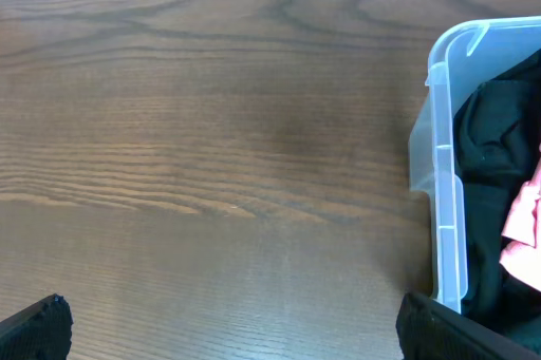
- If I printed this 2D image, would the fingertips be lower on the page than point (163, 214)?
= yes
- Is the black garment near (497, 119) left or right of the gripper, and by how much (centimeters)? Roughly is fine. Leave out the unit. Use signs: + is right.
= 20
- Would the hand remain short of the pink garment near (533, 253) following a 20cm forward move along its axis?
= no
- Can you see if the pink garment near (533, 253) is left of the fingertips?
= no
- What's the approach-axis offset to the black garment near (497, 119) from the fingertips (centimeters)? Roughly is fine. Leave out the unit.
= 18
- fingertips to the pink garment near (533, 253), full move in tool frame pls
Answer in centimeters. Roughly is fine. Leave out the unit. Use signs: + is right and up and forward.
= (21, -7, 12)
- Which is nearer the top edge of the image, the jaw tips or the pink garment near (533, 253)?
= the pink garment near (533, 253)
